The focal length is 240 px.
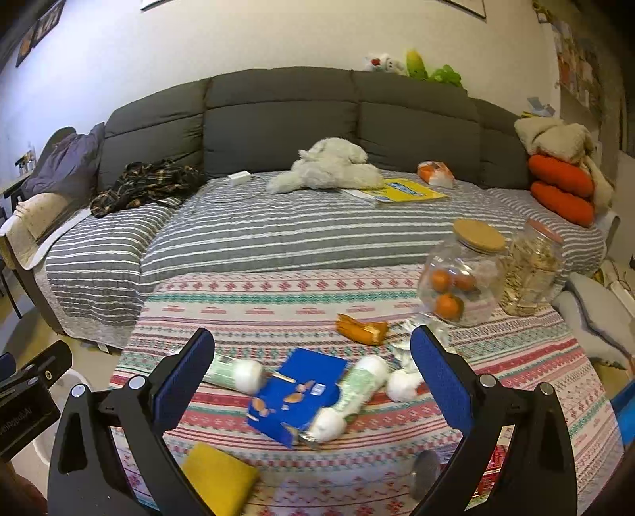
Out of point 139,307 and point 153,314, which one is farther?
point 139,307

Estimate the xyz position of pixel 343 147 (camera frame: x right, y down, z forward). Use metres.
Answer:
(0.091, -0.342, 0.665)

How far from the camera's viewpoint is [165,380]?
6.7 centimetres

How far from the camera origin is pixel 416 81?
775 millimetres

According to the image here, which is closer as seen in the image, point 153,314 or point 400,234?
point 153,314

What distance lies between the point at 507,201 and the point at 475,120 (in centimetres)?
39.6

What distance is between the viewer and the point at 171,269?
0.406m

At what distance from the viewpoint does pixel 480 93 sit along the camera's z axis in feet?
2.739

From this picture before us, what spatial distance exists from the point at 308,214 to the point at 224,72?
35.53 inches

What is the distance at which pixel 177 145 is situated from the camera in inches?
29.36

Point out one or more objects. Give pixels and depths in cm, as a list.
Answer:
- blue box (295, 393): 21.3 cm
- jars (460, 274): 28.5 cm

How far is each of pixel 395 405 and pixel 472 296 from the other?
0.184m

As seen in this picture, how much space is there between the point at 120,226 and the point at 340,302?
1.808 ft

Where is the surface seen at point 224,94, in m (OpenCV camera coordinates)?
(-0.341, -0.656, 0.747)

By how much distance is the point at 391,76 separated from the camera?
2.571 feet

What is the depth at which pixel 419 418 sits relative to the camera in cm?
20.1

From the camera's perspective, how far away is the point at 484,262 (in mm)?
267
